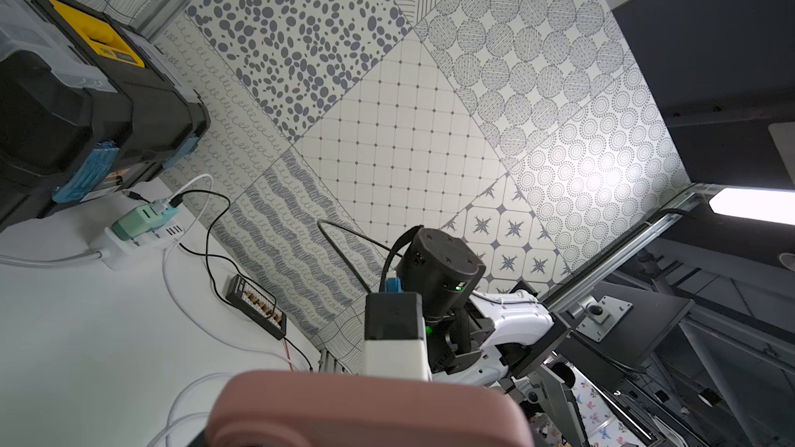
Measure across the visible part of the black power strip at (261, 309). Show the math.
Actual size ≈ 14.1 cm
Opposite edges: (229, 284), (286, 329)
Size in the image = √((286 − 229)² + (329 − 284)²) = 73 px
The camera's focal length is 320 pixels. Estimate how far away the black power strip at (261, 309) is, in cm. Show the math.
Depth = focal length × actual size / size in the image = 320 × 14.1 / 73 = 61.8 cm
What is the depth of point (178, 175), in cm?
70.7
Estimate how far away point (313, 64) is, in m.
0.667
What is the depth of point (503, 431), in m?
0.063
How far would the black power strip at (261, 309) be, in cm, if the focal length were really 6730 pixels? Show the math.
Depth = focal length × actual size / size in the image = 6730 × 14.1 / 73 = 1299.9 cm
